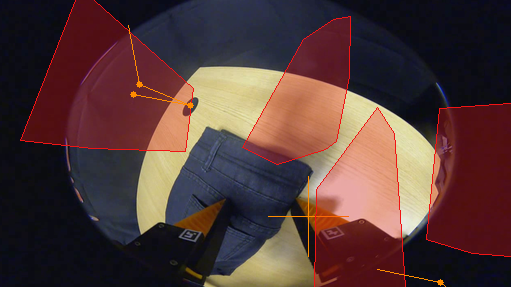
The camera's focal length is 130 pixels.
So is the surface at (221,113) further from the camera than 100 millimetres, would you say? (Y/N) Y
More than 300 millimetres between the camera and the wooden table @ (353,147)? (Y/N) N
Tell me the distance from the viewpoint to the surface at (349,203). 115 millimetres
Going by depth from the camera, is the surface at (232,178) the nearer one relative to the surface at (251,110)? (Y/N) Y
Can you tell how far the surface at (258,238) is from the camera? 123 millimetres
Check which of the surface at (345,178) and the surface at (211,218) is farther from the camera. The surface at (345,178)
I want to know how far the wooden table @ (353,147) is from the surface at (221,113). 232 millimetres
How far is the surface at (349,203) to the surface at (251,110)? 216 millimetres
